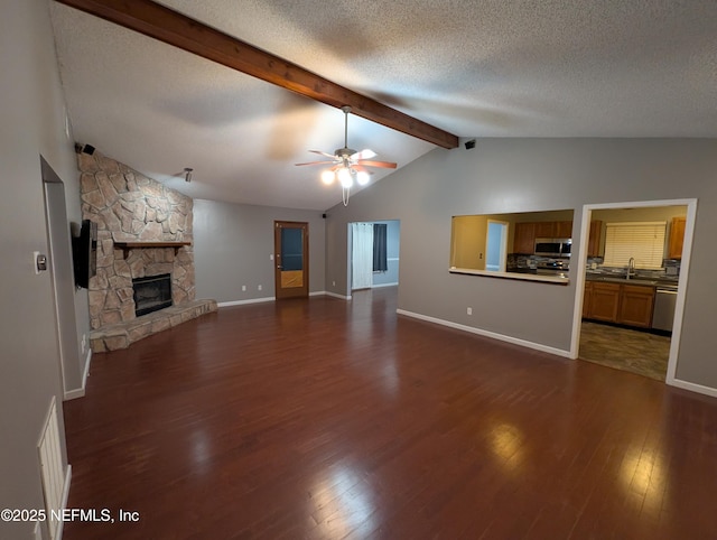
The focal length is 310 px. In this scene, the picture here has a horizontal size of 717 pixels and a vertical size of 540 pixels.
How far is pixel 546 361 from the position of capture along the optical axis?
3932 mm

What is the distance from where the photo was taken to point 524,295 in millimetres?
4453

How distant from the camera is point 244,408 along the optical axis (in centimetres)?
276

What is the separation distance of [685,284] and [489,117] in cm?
270

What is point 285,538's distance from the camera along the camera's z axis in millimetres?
1565

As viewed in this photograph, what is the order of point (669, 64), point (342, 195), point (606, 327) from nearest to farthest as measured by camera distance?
point (669, 64), point (606, 327), point (342, 195)

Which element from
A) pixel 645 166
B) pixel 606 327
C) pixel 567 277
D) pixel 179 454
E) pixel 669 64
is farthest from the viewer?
pixel 606 327

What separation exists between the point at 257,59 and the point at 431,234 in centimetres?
389

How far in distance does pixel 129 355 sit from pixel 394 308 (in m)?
4.76

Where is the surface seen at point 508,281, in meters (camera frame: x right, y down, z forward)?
(2.27, 0.18, 4.63)

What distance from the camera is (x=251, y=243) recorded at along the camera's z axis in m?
7.19

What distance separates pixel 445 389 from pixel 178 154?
15.6ft

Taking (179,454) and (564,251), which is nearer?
(179,454)

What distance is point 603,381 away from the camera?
3377 mm

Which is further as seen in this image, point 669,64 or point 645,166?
point 645,166

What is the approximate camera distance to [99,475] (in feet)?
6.41

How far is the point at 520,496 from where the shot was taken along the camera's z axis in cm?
184

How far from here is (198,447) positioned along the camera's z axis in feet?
7.36

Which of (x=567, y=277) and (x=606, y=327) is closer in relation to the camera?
(x=567, y=277)

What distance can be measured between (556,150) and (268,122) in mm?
3749

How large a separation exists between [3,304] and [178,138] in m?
3.71

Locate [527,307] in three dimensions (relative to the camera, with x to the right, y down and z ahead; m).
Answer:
(2.45, 0.55, 4.44)

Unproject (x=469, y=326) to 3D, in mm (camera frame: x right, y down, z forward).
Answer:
(1876, 952, 5145)
